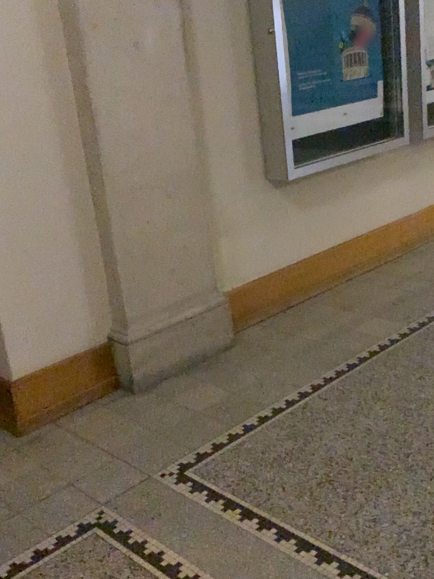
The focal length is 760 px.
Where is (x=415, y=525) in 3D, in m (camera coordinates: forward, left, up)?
(2.29, -0.59, -0.70)

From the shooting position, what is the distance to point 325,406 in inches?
120

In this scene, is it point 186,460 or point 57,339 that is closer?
point 186,460

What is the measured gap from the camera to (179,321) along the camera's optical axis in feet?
11.5

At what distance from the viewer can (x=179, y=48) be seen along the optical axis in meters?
3.27

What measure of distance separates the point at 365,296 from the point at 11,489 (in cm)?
217

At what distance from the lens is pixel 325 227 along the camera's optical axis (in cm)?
434

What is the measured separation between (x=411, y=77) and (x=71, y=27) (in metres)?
2.29

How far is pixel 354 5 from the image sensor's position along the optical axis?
4020mm

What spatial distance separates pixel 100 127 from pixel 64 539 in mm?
1561

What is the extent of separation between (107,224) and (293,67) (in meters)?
1.38

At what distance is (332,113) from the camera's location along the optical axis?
4.08 m

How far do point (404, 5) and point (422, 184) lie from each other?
3.78 feet

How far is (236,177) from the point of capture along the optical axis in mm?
3808

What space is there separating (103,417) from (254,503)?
93cm

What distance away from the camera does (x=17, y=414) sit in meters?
3.12

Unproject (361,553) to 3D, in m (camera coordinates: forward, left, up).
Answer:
(2.21, -0.42, -0.76)

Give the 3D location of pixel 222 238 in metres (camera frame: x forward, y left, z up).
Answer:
(3.82, -0.03, 0.26)

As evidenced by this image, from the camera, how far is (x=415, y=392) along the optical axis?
306 cm
